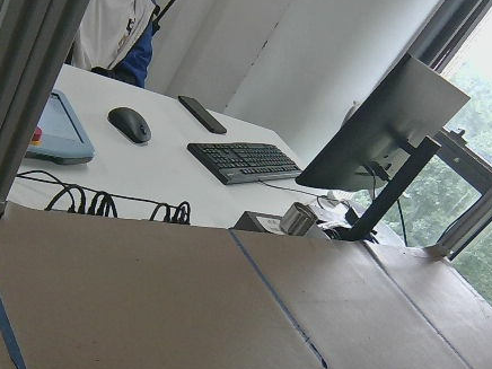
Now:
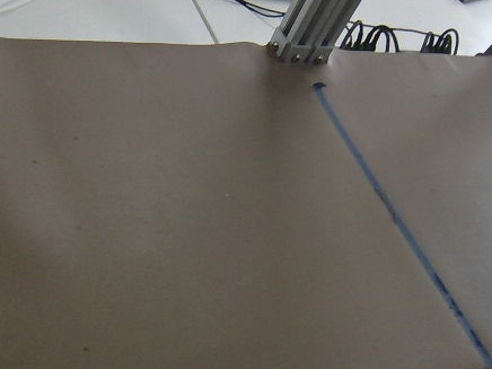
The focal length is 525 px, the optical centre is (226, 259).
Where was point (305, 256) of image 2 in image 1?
out of view
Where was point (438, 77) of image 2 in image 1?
[147, 242]
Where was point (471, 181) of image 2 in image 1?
[153, 346]
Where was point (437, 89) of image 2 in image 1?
[141, 253]
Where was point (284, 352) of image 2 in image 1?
out of view
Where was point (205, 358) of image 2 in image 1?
out of view
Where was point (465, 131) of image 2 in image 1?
[162, 295]
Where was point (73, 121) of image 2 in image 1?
out of view
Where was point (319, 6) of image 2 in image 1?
out of view
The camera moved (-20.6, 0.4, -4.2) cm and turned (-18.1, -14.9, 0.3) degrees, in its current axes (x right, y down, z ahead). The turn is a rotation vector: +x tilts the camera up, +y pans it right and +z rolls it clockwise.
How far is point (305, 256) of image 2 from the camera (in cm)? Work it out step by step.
Match in image 1: out of view, so can't triangulate
Depth ≈ 44.3 cm
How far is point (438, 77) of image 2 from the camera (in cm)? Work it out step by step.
Match in image 1: (147, 242)
Lens distortion: small
Corrected for the turn = (147, 242) rotated by (18.1, 14.9, -0.3) degrees = (284, 68)
Disparity in x = 284 - 438 = -154 px
Pixels from centre = 284 - 226 = 58 px
Depth = (focal length · move right - pixels from centre · move ahead) / disparity = (525 · (-20.6) - 58 · (-4.2)) / (-154) = (-10815 - (-243.6)) / (-154) = -10571.4 / (-154) = 68.6 cm
